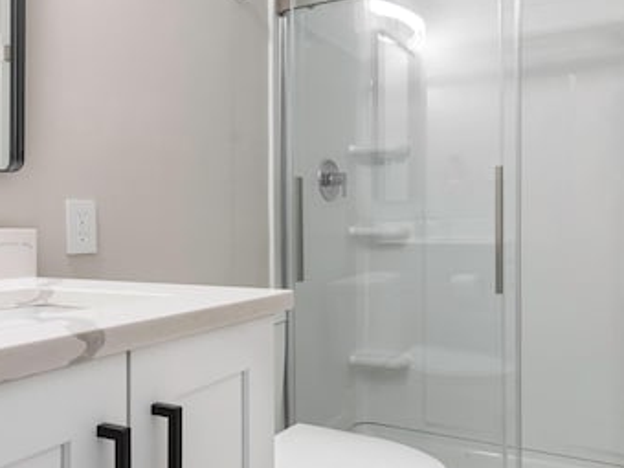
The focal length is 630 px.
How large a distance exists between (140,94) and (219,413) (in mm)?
922

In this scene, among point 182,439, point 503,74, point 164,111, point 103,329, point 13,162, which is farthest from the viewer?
point 503,74

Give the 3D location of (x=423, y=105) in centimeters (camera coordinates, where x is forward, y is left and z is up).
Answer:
(214, -36, 42)

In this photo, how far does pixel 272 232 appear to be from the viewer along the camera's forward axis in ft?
6.80

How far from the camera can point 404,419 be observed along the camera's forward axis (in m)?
2.19

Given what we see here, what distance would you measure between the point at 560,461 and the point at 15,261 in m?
2.01

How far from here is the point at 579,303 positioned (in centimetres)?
235

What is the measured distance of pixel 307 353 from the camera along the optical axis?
2.14m

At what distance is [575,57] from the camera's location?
235 cm

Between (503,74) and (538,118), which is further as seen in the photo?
(538,118)

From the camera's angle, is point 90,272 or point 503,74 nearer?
point 90,272

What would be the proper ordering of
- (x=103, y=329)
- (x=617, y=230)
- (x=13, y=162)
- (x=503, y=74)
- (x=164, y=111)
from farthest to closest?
(x=617, y=230) > (x=503, y=74) > (x=164, y=111) > (x=13, y=162) > (x=103, y=329)

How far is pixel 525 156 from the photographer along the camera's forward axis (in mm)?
2423

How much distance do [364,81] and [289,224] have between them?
55 centimetres

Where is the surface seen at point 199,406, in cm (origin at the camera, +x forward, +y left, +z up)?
(68, 12, -19)

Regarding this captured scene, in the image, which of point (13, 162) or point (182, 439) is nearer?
point (182, 439)

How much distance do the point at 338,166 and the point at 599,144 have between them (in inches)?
36.6

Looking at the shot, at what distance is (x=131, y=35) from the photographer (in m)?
1.39

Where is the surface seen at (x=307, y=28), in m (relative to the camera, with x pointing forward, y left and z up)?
(2.10, 0.02, 0.67)

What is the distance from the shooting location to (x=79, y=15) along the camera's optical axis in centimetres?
125

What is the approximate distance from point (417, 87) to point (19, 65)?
54.1 inches

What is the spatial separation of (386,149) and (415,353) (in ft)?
2.28

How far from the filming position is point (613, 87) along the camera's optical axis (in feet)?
7.57
